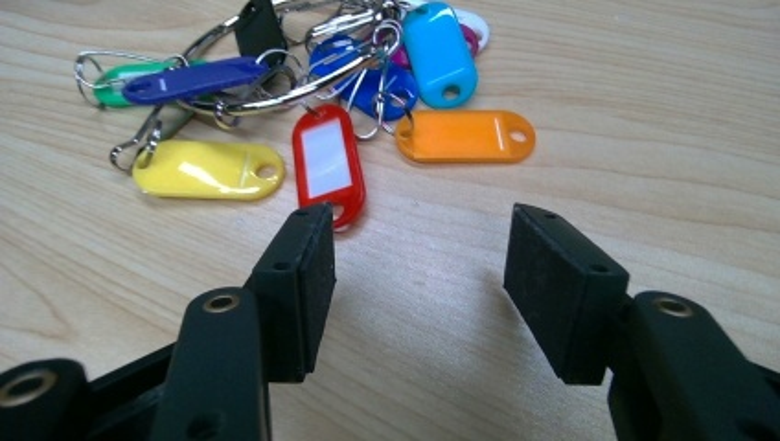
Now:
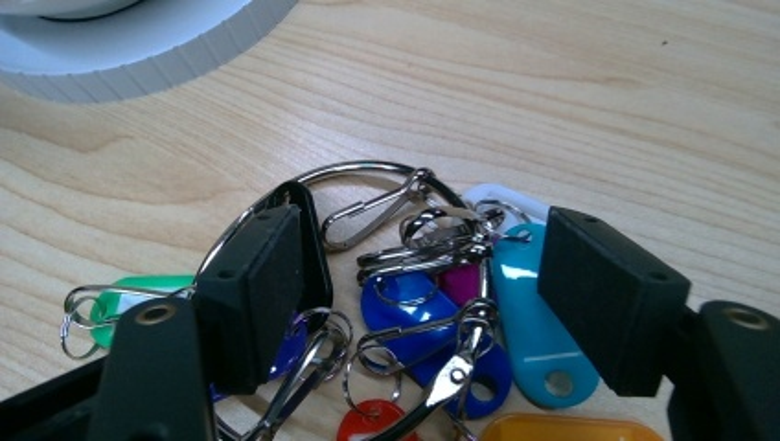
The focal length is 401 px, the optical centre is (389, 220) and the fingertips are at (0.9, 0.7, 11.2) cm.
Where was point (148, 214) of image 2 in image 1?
[138, 36]
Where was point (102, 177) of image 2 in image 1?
[98, 17]
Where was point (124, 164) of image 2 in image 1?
[117, 10]
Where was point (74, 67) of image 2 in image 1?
out of view
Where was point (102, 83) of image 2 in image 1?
out of view
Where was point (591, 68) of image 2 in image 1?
out of view
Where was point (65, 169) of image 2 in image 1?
[66, 15]
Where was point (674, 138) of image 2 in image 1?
out of view
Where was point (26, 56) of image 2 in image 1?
out of view
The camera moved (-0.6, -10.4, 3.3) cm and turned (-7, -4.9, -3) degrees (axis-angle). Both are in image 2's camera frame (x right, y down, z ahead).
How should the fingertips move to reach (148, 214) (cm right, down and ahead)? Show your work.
Match in image 1: (138, 36)
Lens distortion: small
Corrected for the turn = (138, 36) rotated by (7, 4.9, 3) degrees = (180, -29)
Parallax in y = -29 - 214 = -243 px
Pixels from centre = -29 - 220 = -249 px
Depth = (focal length * move down - pixels from centre * move ahead) / parallax = (401 * (-10.4) - (-249) * 3.3) / (-243) = (-4170.4 - (-821.7)) / (-243) = -3348.7 / (-243) = 13.8 cm
Right of the camera = (x - centre x) * depth / focal length = (148 - 389) * 13.8 / 401 = -8.3 cm
Down from the camera = (y - centre y) * depth / focal length = (214 - 220) * 13.8 / 401 = -0.2 cm
From the fingertips = (right, down, depth) - fingertips = (-8.3, -0.2, 13.8) - (0.9, 0.7, 11.2) = (-9.2, -0.9, 2.6) cm
Between the fingers? no
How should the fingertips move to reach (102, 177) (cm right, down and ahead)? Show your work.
Match in image 1: (98, 17)
Lens distortion: small
Corrected for the turn = (98, 17) rotated by (7, 4.9, 3) degrees = (141, -50)
Parallax in y = -50 - 177 = -227 px
Pixels from centre = -50 - 220 = -270 px
Depth = (focal length * move down - pixels from centre * move ahead) / parallax = (401 * (-10.4) - (-270) * 3.3) / (-227) = (-4170.4 - (-891)) / (-227) = -3279.4 / (-227) = 14.4 cm
Right of the camera = (x - centre x) * depth / focal length = (102 - 389) * 14.4 / 401 = -10.3 cm
Down from the camera = (y - centre y) * depth / focal length = (177 - 220) * 14.4 / 401 = -1.5 cm
From the fingertips = (right, down, depth) - fingertips = (-10.3, -1.5, 14.4) - (0.9, 0.7, 11.2) = (-11.2, -2.2, 3.2) cm
Between the fingers? no
